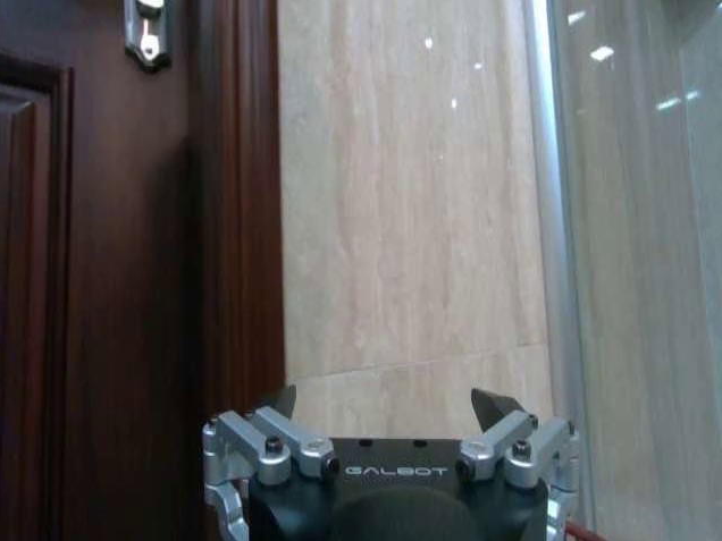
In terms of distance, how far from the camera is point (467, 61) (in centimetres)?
59.1

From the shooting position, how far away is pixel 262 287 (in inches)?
14.66

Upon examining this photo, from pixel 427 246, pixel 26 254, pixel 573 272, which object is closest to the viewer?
pixel 26 254

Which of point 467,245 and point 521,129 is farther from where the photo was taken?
point 521,129

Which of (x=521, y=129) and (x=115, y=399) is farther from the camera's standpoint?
(x=521, y=129)

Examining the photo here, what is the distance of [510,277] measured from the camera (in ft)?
1.958

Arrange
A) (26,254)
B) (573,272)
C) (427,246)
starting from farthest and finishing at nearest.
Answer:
1. (573,272)
2. (427,246)
3. (26,254)

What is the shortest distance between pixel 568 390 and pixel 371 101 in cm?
47.3

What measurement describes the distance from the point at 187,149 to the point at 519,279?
51.1cm

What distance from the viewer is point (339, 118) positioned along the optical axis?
457mm

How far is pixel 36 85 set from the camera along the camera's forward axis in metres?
0.387

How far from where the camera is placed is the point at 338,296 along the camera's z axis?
0.434m

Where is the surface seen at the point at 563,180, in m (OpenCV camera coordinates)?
(0.352, -0.117, 0.639)

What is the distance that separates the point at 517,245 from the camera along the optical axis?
61.5 centimetres

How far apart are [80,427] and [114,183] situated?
0.643 ft

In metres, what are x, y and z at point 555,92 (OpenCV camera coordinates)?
(0.347, -0.238, 0.656)

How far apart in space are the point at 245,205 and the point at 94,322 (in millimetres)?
189

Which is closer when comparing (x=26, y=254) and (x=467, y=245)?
(x=26, y=254)

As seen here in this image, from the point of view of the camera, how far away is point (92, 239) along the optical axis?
15.63 inches

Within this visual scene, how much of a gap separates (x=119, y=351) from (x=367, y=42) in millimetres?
405

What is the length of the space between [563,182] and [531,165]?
0.057 meters

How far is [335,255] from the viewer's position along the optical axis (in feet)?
1.432

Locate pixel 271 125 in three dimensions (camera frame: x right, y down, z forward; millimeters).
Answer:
(-93, -114, 388)
